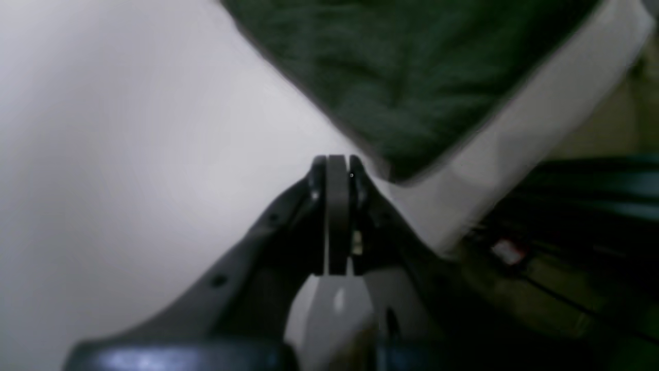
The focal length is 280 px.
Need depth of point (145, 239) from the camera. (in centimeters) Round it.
roughly 18 cm
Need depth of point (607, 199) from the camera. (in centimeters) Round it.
roughly 21 cm
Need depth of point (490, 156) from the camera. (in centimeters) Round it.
roughly 18 cm
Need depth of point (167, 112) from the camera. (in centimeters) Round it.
roughly 18 cm
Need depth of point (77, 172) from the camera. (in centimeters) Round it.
roughly 18 cm
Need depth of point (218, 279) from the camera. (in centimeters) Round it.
roughly 6 cm
